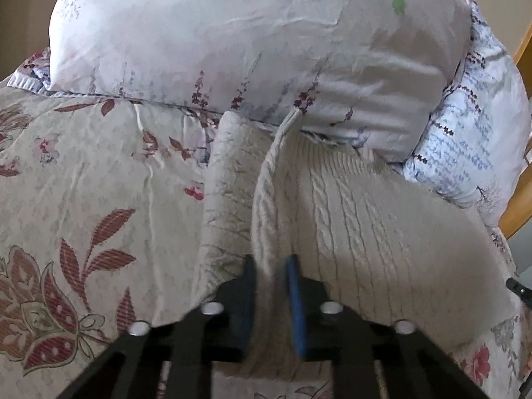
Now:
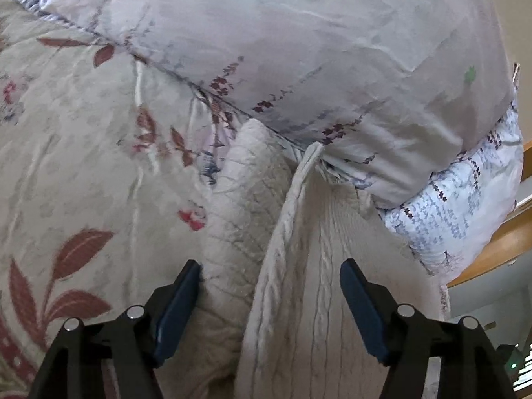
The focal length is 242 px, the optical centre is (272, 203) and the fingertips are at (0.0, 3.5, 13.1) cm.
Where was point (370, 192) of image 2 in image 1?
[371, 147]
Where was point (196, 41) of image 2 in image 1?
[166, 74]
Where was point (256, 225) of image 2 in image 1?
[242, 180]
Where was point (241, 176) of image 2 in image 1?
[223, 150]
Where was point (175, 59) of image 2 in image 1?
[159, 92]
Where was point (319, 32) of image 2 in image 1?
[245, 30]
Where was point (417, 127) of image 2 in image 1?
[374, 68]
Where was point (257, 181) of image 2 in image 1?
[236, 150]
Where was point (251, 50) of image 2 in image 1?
[205, 64]
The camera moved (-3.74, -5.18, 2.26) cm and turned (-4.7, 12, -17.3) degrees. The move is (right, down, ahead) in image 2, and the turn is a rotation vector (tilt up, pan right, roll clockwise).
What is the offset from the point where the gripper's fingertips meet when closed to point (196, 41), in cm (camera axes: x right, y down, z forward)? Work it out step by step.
In image 1: (166, 74)
Lens distortion: too large to triangulate
Depth ≈ 12.7 cm
Right of the camera ≈ -5.0 cm
Down from the camera ≈ -10.6 cm
Offset = (right, down, depth) - fingertips = (-5.0, -10.6, 12.7) - (0.0, 3.5, 13.1) = (-5.0, -14.1, -0.4) cm
Between the fingers? no
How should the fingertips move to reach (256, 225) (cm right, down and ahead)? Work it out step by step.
In image 1: (242, 180)
Lens distortion: small
With the camera's turn undone = (242, 180) rotated by (4.7, -12, 17.3) degrees = (200, 142)
Disparity in y = 142 - 225 = -83 px
Pixels from centre = 142 - 203 = -61 px
Depth = (focal length · move down - pixels from centre · move ahead) / disparity = (242 · (-5.18) - (-61) · 2.26) / (-83) = (-1253.56 - (-137.86)) / (-83) = -1115.7 / (-83) = 13.4 cm
Right of the camera = (x - centre x) · depth / focal length = (256 - 272) · 13.4 / 242 = -0.9 cm
Down from the camera = (y - centre y) · depth / focal length = (225 - 203) · 13.4 / 242 = 1.2 cm
Offset = (right, down, depth) - fingertips = (-0.9, 1.2, 13.4) - (0.0, 3.5, 13.1) = (-0.9, -2.3, 0.3) cm
Between the fingers? no
